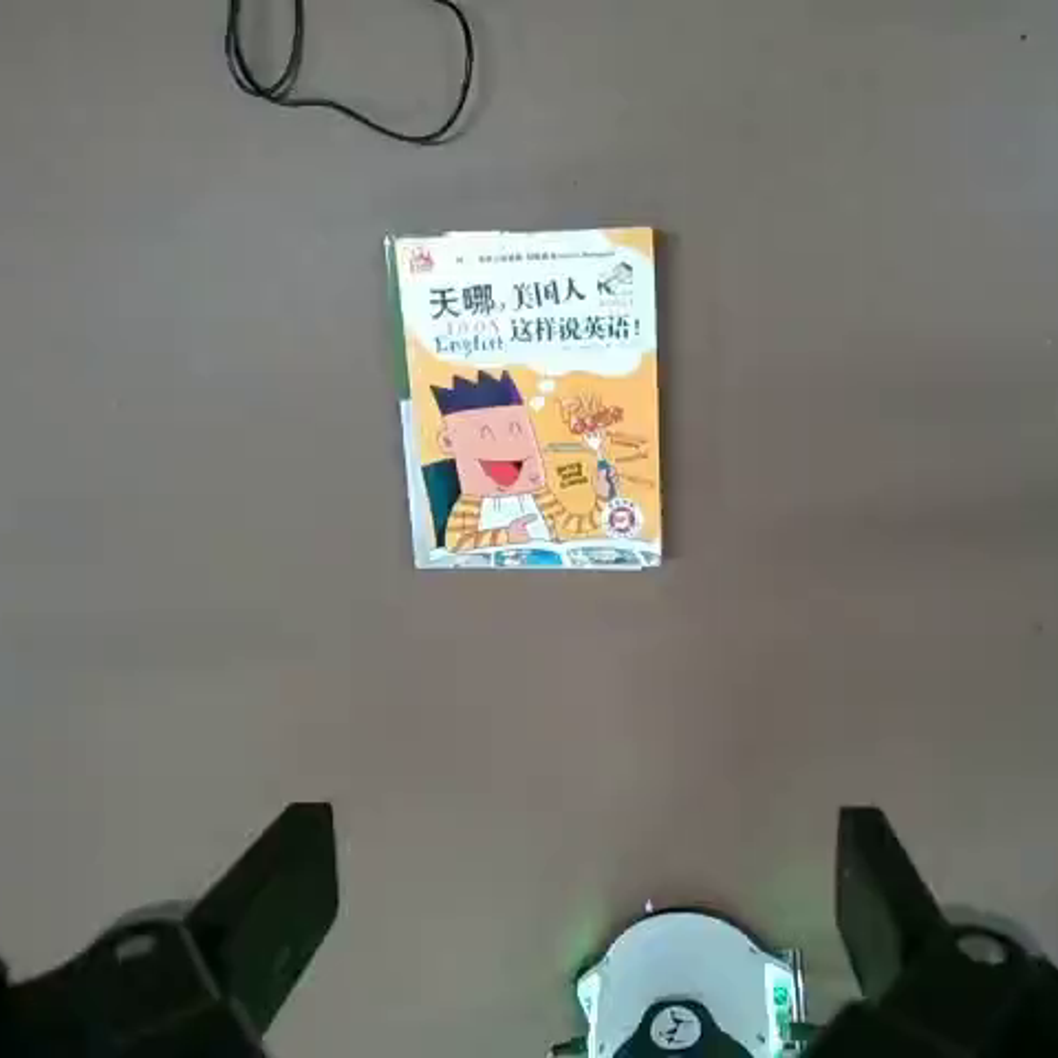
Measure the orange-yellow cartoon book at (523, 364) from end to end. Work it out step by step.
True size ≈ 23.4 cm
Edge pixels: (520, 233), (528, 564)
Size in the image = sqrt((528 - 520)^2 + (564 - 233)^2) = 331 px
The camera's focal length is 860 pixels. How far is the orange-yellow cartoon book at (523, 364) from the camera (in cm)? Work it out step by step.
Depth = focal length * true size / size in the image = 860 * 23.4 / 331 = 60.8 cm
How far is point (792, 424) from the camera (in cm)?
62.1
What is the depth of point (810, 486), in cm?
63.3
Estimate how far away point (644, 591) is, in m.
0.662
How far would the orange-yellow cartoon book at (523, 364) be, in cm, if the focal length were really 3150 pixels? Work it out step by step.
Depth = focal length * true size / size in the image = 3150 * 23.4 / 331 = 222.7 cm
